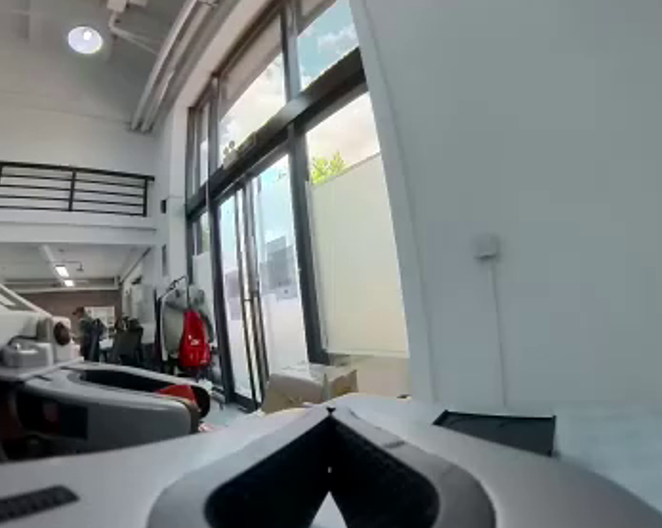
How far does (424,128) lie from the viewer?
3.738ft

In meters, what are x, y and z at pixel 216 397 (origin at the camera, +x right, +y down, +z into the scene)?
(-1.340, 1.548, 3.042)

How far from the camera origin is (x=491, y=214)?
955mm

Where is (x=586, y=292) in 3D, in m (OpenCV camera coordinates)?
(0.804, 0.084, 0.725)

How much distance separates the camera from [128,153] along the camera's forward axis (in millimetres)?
4546

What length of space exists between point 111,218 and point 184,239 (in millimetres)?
1603

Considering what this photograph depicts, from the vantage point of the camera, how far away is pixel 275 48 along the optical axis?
273.8cm

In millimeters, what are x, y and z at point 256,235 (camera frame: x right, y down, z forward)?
(-701, -272, 2671)

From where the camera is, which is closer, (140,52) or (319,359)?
(319,359)

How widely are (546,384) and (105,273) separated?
6.885 meters

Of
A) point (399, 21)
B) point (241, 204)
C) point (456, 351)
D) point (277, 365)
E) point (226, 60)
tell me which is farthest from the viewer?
point (226, 60)

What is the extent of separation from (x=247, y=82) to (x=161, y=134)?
257.7 cm

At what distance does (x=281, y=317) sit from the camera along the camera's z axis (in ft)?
7.805

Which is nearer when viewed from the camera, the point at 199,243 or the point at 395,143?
the point at 395,143

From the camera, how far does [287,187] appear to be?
2.362 m

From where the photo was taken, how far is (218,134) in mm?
3531

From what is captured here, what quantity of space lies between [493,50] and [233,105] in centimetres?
330.3

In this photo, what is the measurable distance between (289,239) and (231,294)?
1.131m

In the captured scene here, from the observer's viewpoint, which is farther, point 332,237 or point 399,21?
point 332,237

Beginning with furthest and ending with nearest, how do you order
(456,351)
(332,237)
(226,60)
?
1. (226,60)
2. (332,237)
3. (456,351)

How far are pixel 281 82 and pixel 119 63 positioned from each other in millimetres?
3825

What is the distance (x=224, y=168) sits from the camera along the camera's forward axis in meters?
3.008

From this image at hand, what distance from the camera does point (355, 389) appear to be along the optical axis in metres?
1.518
